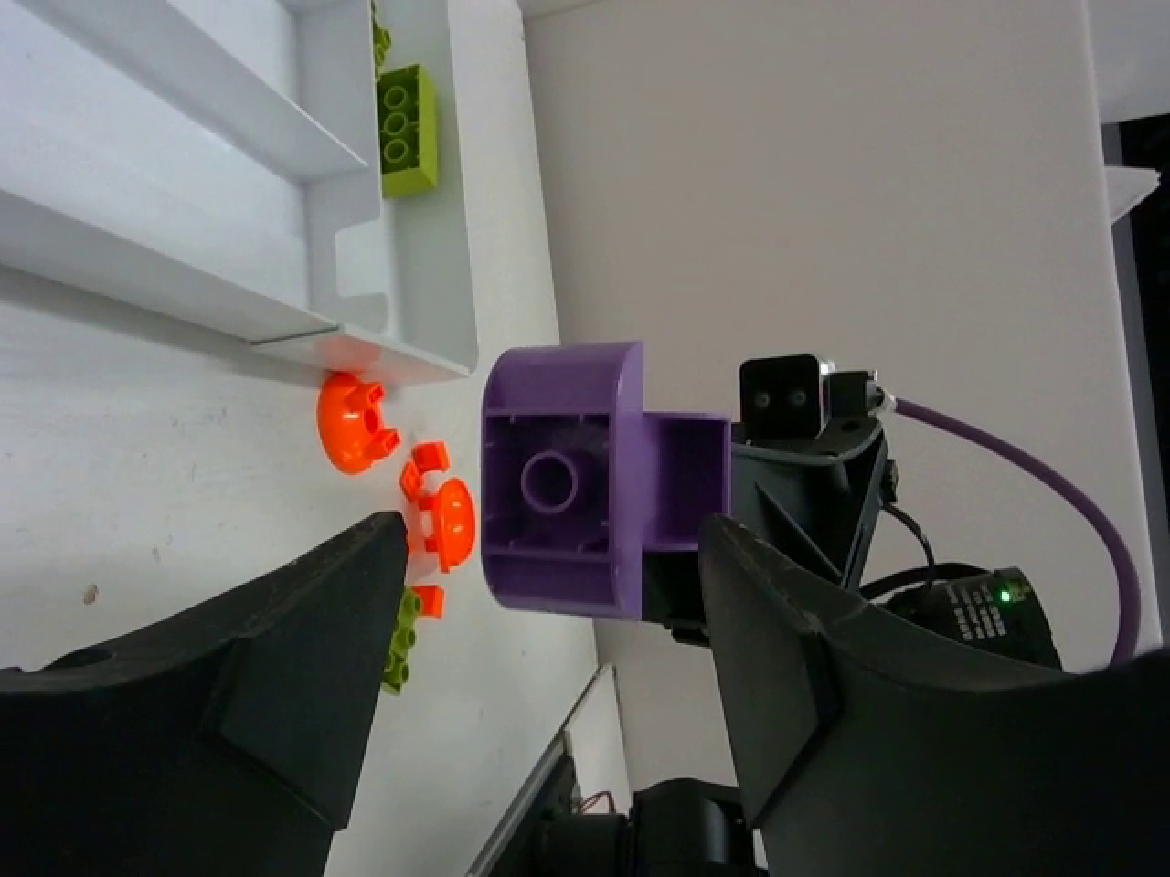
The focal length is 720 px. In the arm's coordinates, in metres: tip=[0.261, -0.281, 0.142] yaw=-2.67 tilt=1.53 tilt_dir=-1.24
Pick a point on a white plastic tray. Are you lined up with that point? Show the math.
White plastic tray: pixel (189, 141)
Spot straight below the gripper: (38, 591)
Error right in the image ≈ -0.017 m (as if seen from straight overhead; perspective puts the point's pixel right of the landing spot)
Error up in the image ≈ 0.158 m
Image right, in the arm's axes = (cos(yaw), sin(yaw)) = (cos(-2.67), sin(-2.67)) = (-0.891, -0.454)
Image up, in the arm's axes = (-sin(yaw), cos(yaw)) = (0.454, -0.891)
Move = error right × image right + error up × image up = -0.017 × (-0.891, -0.454) + 0.158 × (0.454, -0.891) = (0.087, -0.133) m
Goal = tip + move = (0.261, -0.281) + (0.087, -0.133) = (0.348, -0.414) m
Distance to move = √(0.087² + (-0.133)²) = 0.159 m
Lined up (within 0.02 m)? 0.159 ≥ 0.02, so no
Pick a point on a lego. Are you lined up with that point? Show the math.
Lego: pixel (408, 108)
Spot straight below the gripper: (38, 591)
Error right in the image ≈ 0.067 m
Error up in the image ≈ 0.287 m
Image right, in the arm's axes = (cos(yaw), sin(yaw)) = (cos(-2.67), sin(-2.67)) = (-0.891, -0.454)
Image up, in the arm's axes = (-sin(yaw), cos(yaw)) = (0.454, -0.891)
Move = error right × image right + error up × image up = 0.067 × (-0.891, -0.454) + 0.287 × (0.454, -0.891) = (0.071, -0.286) m
Goal = tip + move = (0.261, -0.281) + (0.071, -0.286) = (0.332, -0.567) m
Distance to move = √(0.071² + (-0.286)²) = 0.295 m
Lined up (within 0.02 m)? 0.295 ≥ 0.02, so no
